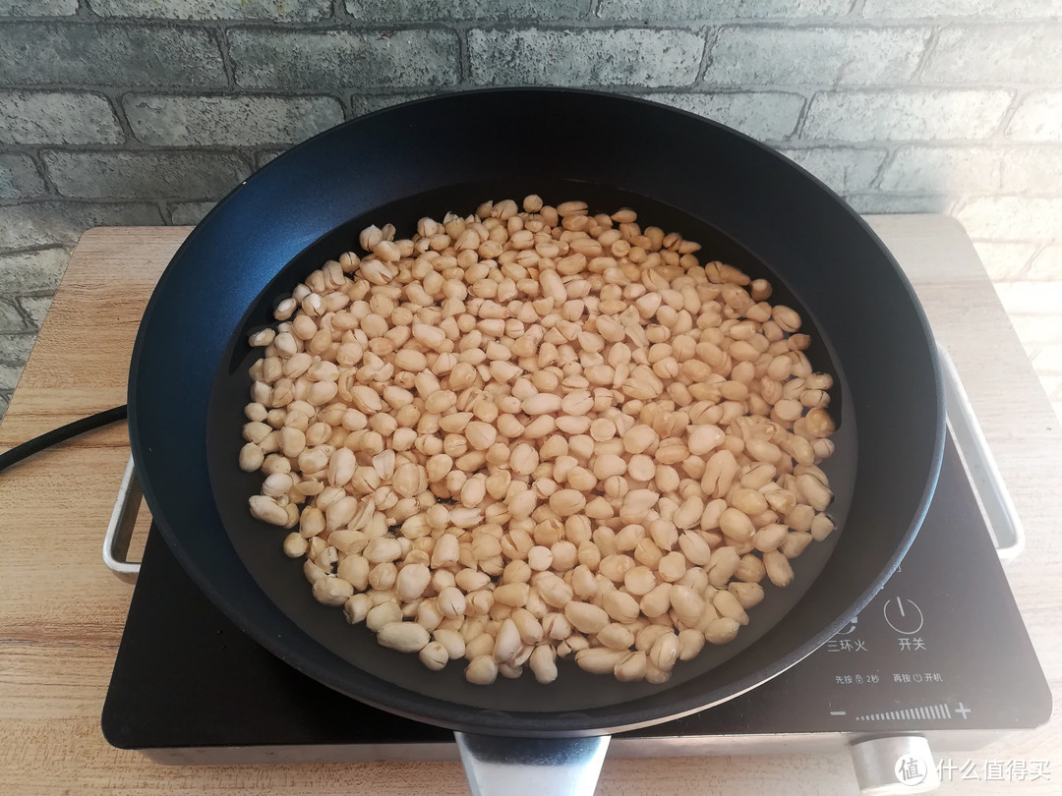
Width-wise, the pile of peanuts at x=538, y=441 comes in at twenty-three centimetres.
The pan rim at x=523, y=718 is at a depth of thirty centimetres.
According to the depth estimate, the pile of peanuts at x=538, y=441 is thirty-nine centimetres from the camera.
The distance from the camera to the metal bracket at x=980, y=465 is thirty-nine centimetres.
